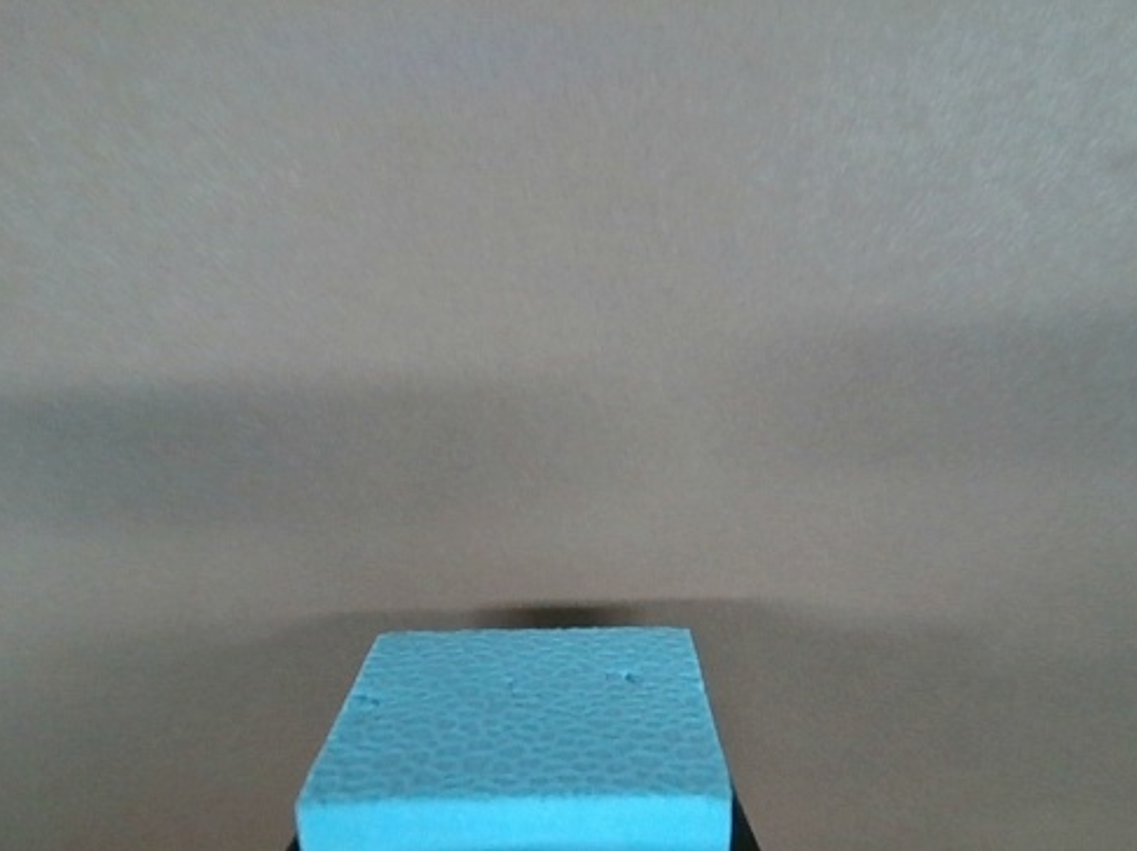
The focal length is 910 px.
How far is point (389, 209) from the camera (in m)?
0.18
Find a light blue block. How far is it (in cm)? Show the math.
Location: (518, 803)
Opposite edges: (298, 833), (728, 833)
Size in the image = 728 − 298 = 430 px
Physical size ≈ 5.7 cm
Distance = focal length × physical size / size in the image = 910 × 5.7 / 430 = 12.1 cm
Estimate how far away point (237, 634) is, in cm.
20.6
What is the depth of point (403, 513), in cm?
19.8
